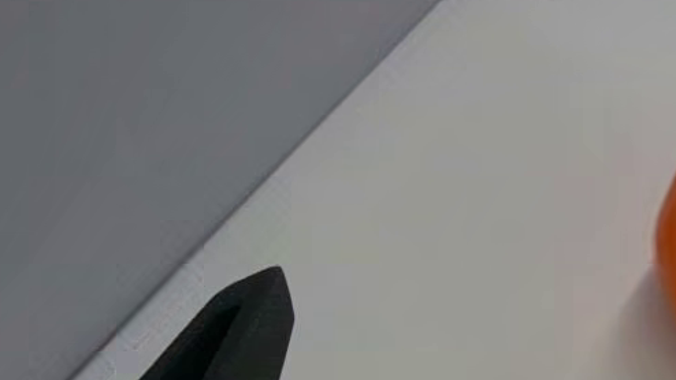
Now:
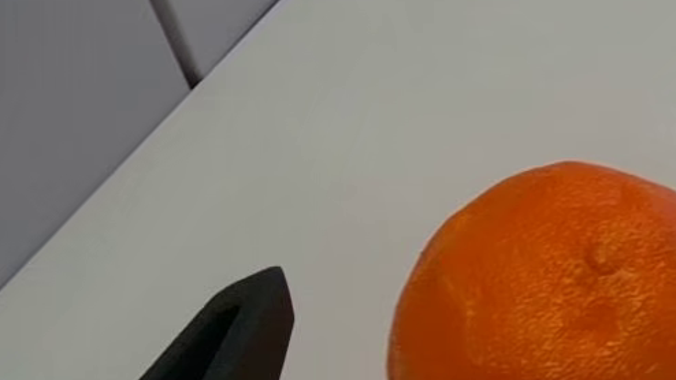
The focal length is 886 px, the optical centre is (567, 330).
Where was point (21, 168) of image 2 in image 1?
[340, 40]
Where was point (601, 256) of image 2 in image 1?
out of view
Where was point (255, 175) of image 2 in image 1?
[515, 64]
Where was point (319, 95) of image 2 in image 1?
out of view
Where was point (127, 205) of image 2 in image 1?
[409, 80]
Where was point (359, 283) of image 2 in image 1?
[603, 164]
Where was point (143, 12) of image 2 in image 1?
out of view
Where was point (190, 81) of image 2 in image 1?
out of view
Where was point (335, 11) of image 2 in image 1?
out of view
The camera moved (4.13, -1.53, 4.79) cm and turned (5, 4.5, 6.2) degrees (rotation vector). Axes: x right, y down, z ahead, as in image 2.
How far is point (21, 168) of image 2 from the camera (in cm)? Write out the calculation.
Same point in image 1: (340, 40)
Lens distortion: small
With the camera's turn undone = (340, 40) rotated by (-5, -4.5, -6.2) degrees = (244, 147)
Parallax in x = 244 − 21 = 223 px
Pixels from centre = 244 − 567 = -323 px
Depth = (focal length × move right − pixels from centre × move ahead) / parallax = (886 × 4.13 − (-323) × 4.79) / 223 = (3659.18 − (-1547.17)) / 223 = 5206.35 / 223 = 23.3 cm
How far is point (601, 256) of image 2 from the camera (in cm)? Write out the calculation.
Same point in image 1: out of view, so can't triangulate
Depth by eye ≈ 15.5 cm
